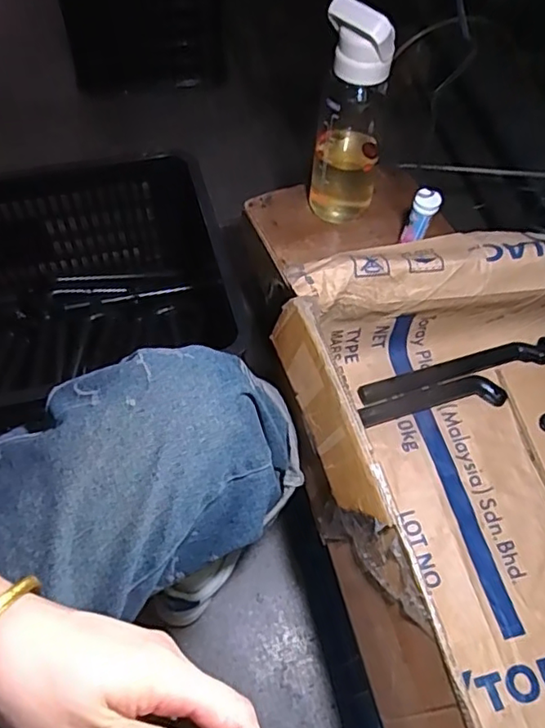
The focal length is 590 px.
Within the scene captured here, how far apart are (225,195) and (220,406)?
2.851 ft

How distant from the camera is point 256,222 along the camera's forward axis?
2.816 feet

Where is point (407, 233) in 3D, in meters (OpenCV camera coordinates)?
(0.177, -0.171, 0.773)

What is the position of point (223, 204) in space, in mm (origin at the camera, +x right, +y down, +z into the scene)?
(-101, -328, 1218)

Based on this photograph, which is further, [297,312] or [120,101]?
[120,101]

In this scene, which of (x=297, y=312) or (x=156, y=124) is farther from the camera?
(x=156, y=124)

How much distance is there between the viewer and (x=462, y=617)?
0.59 meters

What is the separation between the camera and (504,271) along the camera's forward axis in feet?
2.17

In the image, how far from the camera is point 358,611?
563mm

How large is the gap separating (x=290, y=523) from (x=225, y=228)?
2.020 feet

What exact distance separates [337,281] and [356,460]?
203 mm

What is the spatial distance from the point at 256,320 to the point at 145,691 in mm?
857

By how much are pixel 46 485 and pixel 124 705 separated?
0.20m

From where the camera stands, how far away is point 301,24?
1489 mm

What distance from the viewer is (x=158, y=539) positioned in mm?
448

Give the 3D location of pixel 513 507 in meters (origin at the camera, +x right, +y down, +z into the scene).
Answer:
(0.271, 0.161, 0.659)

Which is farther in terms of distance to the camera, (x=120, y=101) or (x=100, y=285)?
(x=120, y=101)

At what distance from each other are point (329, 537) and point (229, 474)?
0.20 meters

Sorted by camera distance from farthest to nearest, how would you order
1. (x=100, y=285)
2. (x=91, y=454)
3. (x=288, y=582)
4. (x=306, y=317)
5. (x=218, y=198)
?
(x=218, y=198) > (x=100, y=285) > (x=288, y=582) > (x=306, y=317) > (x=91, y=454)

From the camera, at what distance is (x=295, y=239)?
2.716 feet

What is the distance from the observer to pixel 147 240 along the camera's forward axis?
3.122 feet

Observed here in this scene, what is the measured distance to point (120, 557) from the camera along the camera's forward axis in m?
0.43

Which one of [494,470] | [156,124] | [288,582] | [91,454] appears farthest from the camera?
[156,124]
